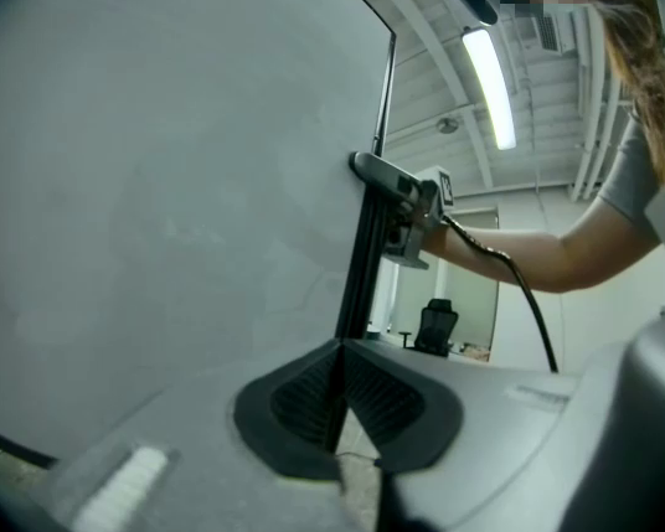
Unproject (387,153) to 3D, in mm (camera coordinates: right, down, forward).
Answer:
(708, -1429, 2083)

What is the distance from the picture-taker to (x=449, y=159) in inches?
74.14

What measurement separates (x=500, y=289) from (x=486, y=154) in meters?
1.599

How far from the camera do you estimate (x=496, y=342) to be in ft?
5.507

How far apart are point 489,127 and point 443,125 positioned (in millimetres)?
701

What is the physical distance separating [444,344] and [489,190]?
2.095m

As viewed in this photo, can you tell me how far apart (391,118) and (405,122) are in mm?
148

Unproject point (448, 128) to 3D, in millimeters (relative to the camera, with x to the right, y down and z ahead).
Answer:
(955, -1106, 1148)

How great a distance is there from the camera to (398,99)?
1.296m

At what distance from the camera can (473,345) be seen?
1.926 meters

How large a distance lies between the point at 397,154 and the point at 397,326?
8.023ft

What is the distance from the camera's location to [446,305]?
209.3 cm

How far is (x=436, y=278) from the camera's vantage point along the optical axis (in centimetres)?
249.6

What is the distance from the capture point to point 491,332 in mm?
1807

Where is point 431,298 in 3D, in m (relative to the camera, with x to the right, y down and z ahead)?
(1.392, 0.472, 2.477)

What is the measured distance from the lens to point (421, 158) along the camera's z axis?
2.014m

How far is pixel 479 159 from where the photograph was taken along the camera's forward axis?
5.051 feet
